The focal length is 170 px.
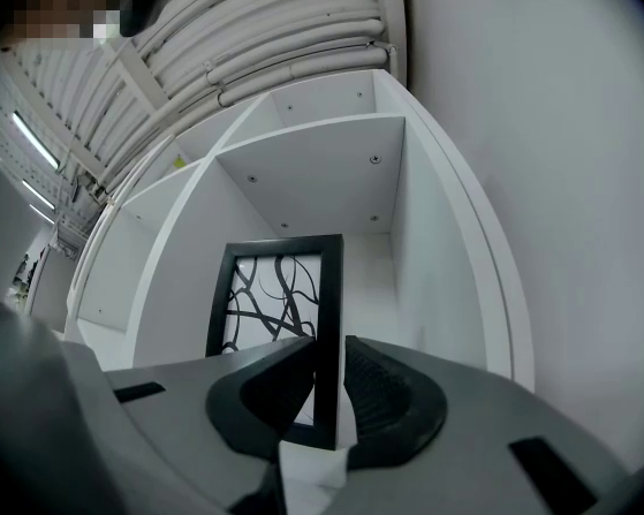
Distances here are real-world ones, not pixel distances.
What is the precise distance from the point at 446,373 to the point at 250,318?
13.6 centimetres

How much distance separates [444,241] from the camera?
0.359 feet

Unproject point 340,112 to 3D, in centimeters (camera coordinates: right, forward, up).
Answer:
(4.6, 37.4, 38.2)

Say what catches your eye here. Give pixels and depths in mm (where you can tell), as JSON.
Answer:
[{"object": "plain wall", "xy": [558, 186]}, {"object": "shelf", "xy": [438, 242], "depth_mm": 119}]

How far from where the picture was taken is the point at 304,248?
14.1 cm

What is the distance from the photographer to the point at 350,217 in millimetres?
316

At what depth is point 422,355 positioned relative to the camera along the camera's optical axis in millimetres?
73

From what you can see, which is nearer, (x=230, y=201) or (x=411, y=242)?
(x=411, y=242)

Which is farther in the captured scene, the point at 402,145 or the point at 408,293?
the point at 408,293

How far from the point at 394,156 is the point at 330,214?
0.154 metres

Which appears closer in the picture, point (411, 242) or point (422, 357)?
point (422, 357)

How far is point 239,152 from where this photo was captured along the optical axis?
8.06 inches

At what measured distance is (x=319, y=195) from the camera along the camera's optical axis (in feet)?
0.892

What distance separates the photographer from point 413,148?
145 mm

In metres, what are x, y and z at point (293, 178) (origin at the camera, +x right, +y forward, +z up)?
(-0.043, 0.243, 0.118)

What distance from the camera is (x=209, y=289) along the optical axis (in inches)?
8.18

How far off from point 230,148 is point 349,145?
0.162 m

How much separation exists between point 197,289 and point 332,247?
17.7 centimetres
